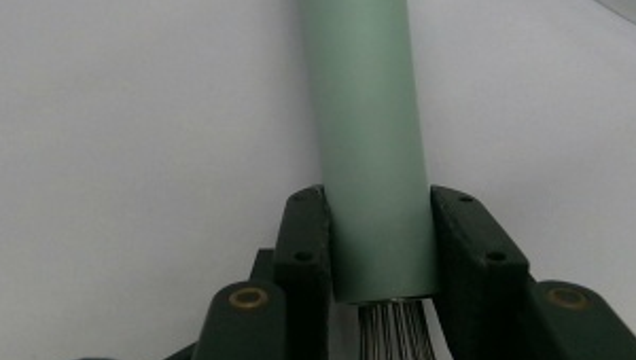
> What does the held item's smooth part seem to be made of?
It seems to be made of plastic or painted metal.
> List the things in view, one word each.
Cylinder, bristles, gripper, surface
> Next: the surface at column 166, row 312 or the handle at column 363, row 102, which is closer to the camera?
the handle at column 363, row 102
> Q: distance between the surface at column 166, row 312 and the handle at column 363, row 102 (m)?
0.068 m
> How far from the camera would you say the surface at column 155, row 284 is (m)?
0.109 m
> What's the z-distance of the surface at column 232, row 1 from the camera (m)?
0.120 m
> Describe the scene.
A dark two-jawed gripper holds a smooth, pale green cylinder over a plain whitish surface. Thin, dark bristle-like strands stick out of the cylinder's lower end. A bit of a greyish object shows in the top right corner.
